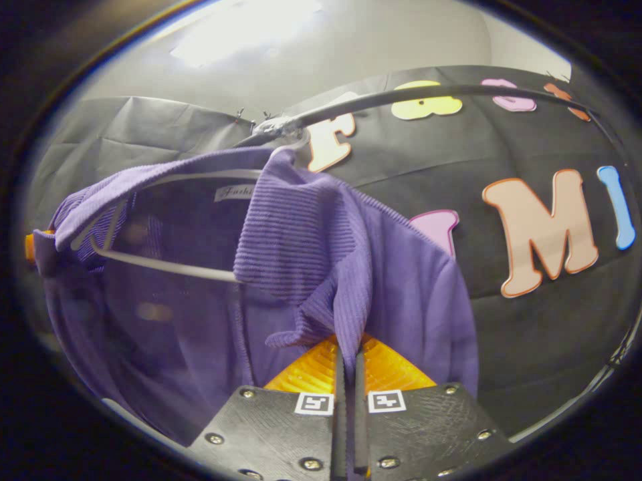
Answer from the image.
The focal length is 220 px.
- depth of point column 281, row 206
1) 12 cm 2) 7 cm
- 1
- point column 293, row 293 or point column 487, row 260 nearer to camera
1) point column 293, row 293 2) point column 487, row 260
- 1
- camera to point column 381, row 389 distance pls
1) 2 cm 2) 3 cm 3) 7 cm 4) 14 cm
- 3
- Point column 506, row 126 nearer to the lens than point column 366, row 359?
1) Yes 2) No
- 2
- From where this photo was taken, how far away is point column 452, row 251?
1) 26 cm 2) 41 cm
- 2
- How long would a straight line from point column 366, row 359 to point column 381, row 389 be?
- 3 cm
